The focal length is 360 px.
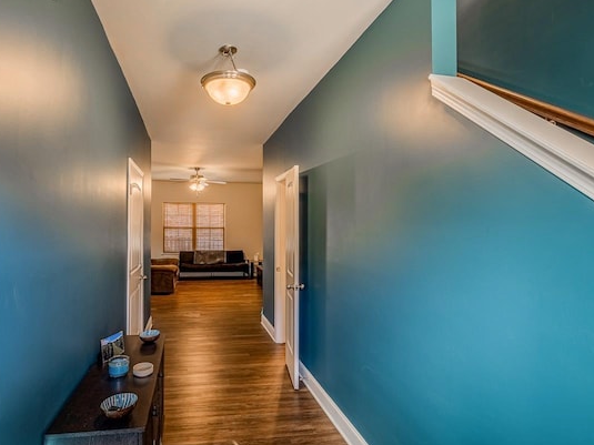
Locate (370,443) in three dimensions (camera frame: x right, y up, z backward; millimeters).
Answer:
(457, -1386, -2288)

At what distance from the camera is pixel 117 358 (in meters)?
1.88

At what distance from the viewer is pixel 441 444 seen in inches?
66.0

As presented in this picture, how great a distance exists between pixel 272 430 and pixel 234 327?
2.79 meters

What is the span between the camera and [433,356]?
1743 millimetres

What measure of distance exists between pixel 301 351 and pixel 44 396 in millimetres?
2721

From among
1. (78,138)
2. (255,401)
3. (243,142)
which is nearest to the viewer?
(78,138)

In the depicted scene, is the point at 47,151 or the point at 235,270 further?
the point at 235,270

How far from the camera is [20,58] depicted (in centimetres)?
114

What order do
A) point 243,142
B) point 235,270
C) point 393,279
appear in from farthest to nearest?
point 235,270 > point 243,142 > point 393,279

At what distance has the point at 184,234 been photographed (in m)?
10.6

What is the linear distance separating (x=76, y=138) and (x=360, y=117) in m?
1.66

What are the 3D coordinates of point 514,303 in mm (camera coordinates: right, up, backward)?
(780, -292, -1334)

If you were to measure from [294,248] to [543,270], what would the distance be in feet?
8.02

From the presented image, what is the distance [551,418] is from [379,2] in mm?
2076

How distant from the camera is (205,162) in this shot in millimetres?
7150

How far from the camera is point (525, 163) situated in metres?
1.29

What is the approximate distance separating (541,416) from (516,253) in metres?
0.54

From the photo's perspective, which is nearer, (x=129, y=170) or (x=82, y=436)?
(x=82, y=436)

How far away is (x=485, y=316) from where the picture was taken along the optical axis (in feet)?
4.78

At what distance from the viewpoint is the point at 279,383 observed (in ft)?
11.6

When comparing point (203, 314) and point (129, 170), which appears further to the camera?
point (203, 314)

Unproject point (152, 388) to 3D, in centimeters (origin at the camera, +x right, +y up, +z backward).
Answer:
(-68, -79, -170)
